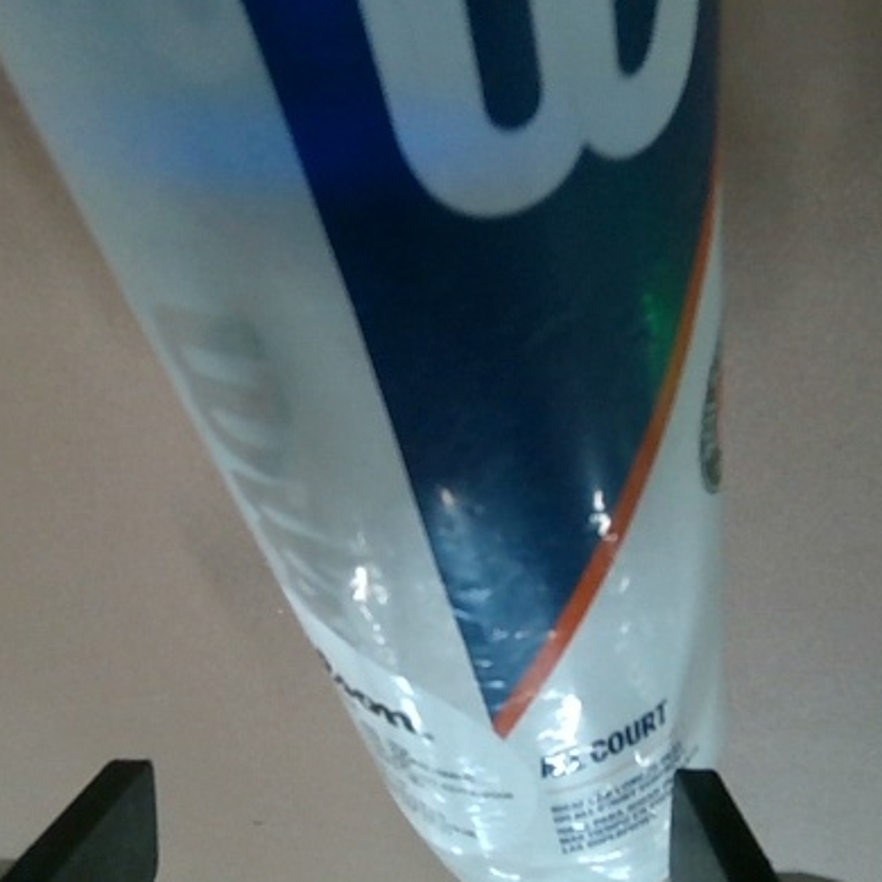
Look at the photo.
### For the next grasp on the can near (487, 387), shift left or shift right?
right

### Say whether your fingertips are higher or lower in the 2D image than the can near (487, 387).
lower

